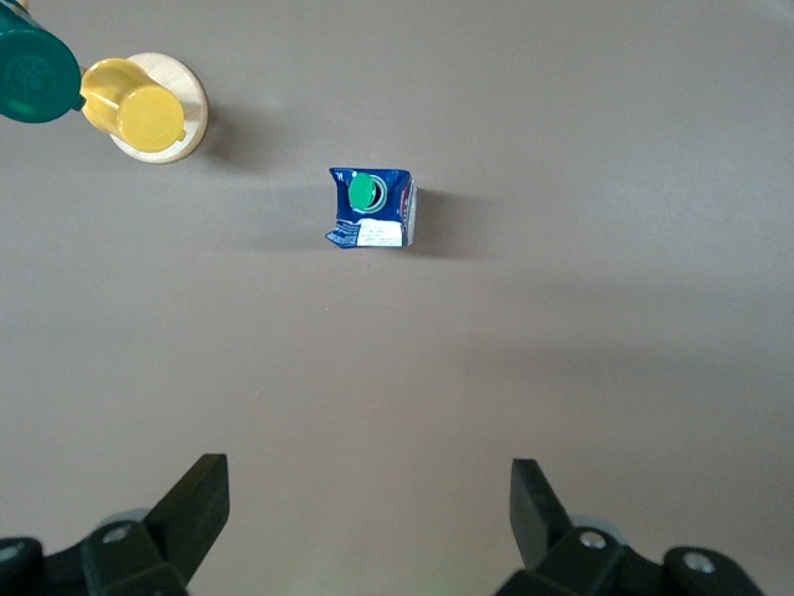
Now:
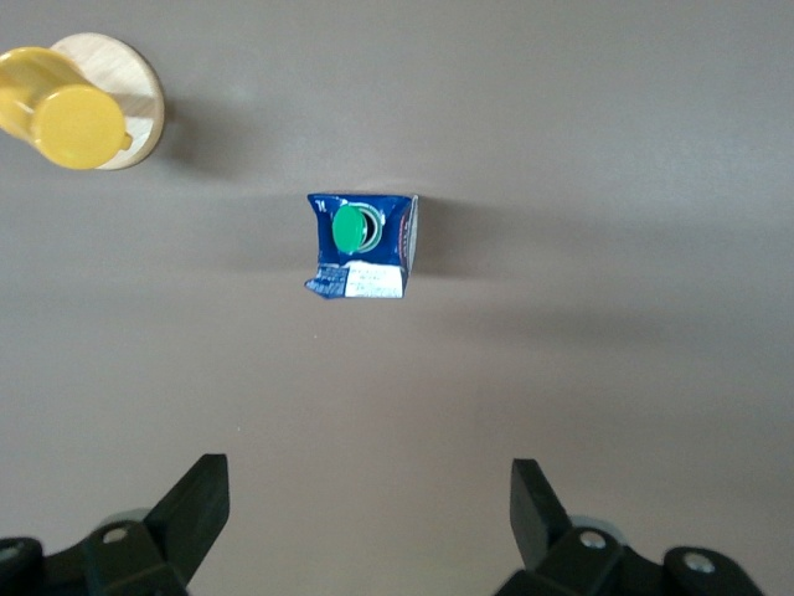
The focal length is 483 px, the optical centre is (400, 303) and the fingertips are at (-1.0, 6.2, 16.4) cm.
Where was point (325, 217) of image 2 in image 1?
[343, 185]
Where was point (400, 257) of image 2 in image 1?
[400, 216]
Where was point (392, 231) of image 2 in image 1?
[395, 197]
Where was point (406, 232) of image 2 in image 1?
[406, 205]
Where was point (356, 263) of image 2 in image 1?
[366, 220]
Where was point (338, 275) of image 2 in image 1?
[351, 229]
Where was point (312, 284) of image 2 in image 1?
[331, 236]
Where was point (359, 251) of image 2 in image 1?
[368, 212]
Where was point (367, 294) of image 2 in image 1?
[375, 244]
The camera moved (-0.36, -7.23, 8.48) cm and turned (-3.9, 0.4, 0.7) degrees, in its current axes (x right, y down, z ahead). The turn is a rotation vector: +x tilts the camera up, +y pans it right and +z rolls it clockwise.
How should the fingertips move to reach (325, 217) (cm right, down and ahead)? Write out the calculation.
In image 1: (343, 185)
Lens distortion: small
Without the rotation = (343, 185) rotated by (3.9, -0.4, -0.7) degrees = (337, 150)
Disparity in y = 150 − 217 = -67 px
Pixels from centre = 150 − 303 = -153 px
Depth = (focal length × move down − pixels from centre × move ahead) ÷ disparity = (483 × (-7.23) − (-153) × 8.48) ÷ (-67) = (-3492.09 − (-1297.44)) ÷ (-67) = -2194.65 ÷ (-67) = 32.8 cm
Right of the camera = (x − centre x) × depth ÷ focal length = (325 − 400) × 32.8 ÷ 483 = -5.1 cm
Down from the camera = (y − centre y) × depth ÷ focal length = (217 − 303) × 32.8 ÷ 483 = -5.8 cm
From the fingertips = (right, down, depth) − fingertips = (-5.1, -5.8, 32.8) − (-1.0, 6.2, 16.4) = (-4.1, -12.0, 16.4) cm
Is that point where the fingertips would close? no
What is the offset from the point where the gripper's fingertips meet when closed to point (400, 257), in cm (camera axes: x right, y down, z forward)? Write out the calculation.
In image 1: (400, 216)
Lens distortion: small
Without the rotation = (400, 216) rotated by (3.9, -0.4, -0.7) degrees = (395, 182)
Disparity in y = 182 − 257 = -75 px
Pixels from centre = 182 − 303 = -121 px
Depth = (focal length × move down − pixels from centre × move ahead) ÷ disparity = (483 × (-7.23) − (-121) × 8.48) ÷ (-75) = (-3492.09 − (-1026.08)) ÷ (-75) = -2466.01 ÷ (-75) = 32.9 cm
Right of the camera = (x − centre x) × depth ÷ focal length = (400 − 400) × 32.9 ÷ 483 = 0.0 cm
Down from the camera = (y − centre y) × depth ÷ focal length = (257 − 303) × 32.9 ÷ 483 = -3.1 cm
From the fingertips = (right, down, depth) − fingertips = (0.0, -3.1, 32.9) − (-1.0, 6.2, 16.4) = (1.0, -9.3, 16.5) cm
Is that point where the fingertips would close? no
